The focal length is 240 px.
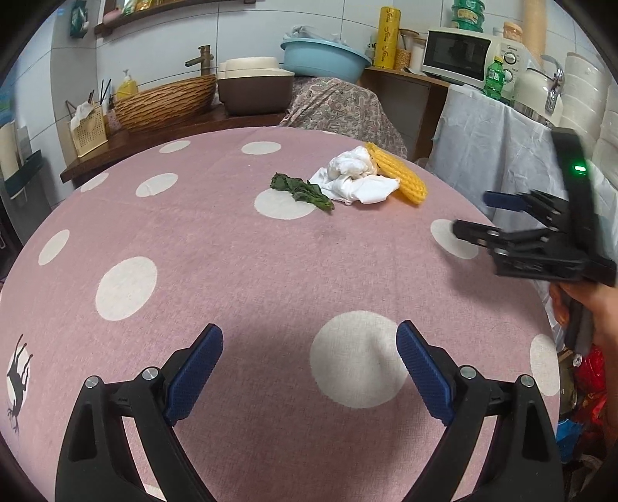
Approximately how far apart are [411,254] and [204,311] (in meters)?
0.19

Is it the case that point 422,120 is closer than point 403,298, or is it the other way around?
point 403,298

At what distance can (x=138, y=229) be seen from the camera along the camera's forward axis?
8.33 inches

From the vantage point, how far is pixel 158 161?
0.34 m

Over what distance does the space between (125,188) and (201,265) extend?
246 mm

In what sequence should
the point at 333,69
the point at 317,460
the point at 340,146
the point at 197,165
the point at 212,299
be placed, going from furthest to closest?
the point at 333,69 → the point at 340,146 → the point at 197,165 → the point at 212,299 → the point at 317,460

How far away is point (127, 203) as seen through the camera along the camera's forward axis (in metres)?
0.25

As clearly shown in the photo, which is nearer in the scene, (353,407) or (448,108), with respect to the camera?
(353,407)

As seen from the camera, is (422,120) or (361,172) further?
(422,120)

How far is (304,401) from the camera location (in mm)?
120

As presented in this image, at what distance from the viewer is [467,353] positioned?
0.470 feet

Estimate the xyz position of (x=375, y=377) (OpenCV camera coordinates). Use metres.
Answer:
(0.041, 0.076, 0.133)

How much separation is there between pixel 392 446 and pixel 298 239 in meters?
0.18

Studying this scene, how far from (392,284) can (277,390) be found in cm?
12.2

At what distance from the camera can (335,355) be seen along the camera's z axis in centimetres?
14.3

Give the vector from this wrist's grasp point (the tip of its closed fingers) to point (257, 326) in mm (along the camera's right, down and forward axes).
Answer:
(-36, 11, 23)

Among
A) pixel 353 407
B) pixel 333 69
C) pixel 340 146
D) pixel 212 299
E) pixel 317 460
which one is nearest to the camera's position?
pixel 317 460

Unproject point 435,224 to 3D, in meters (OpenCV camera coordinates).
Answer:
(0.152, -0.042, 0.258)

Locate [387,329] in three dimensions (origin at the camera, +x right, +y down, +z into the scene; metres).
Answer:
(0.055, 0.051, 0.158)

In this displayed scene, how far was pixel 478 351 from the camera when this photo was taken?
0.472ft

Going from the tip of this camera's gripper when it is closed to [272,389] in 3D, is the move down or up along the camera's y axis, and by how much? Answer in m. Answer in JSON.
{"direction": "down", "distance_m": 0.043}

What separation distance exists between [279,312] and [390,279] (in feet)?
0.32

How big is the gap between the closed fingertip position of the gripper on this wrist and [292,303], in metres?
0.04

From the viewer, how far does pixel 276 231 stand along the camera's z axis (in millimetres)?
223

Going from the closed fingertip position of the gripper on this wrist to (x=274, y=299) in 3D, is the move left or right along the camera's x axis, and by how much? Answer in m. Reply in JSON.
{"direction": "left", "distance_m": 0.027}

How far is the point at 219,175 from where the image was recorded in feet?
0.98

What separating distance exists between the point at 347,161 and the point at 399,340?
0.20 meters
